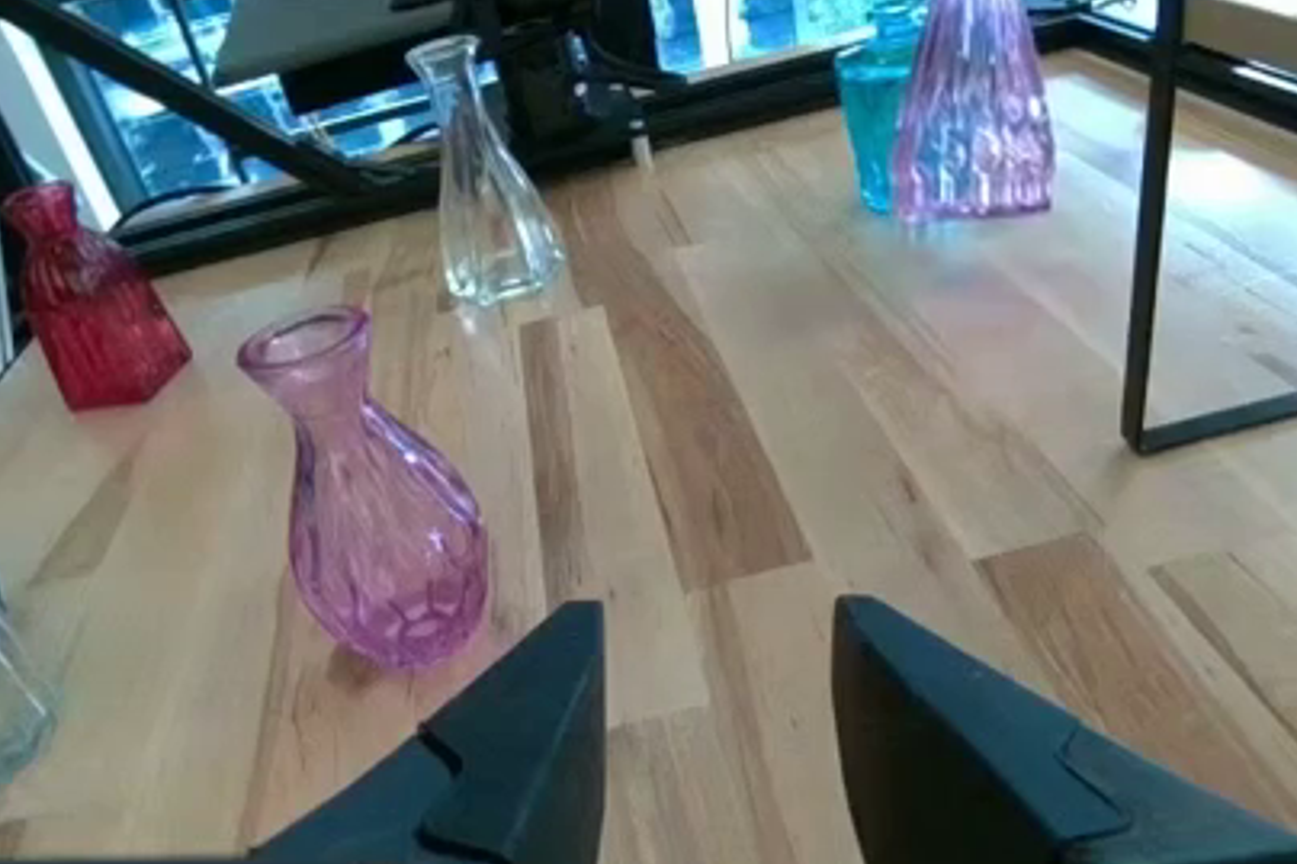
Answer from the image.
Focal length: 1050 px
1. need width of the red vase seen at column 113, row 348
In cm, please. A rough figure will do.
6cm
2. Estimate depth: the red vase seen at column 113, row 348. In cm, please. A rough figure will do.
54cm
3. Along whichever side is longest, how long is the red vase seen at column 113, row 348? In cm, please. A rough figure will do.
12cm
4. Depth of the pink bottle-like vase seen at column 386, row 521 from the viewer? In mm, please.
305mm
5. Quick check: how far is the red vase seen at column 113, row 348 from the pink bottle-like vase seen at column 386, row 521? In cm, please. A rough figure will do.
32cm
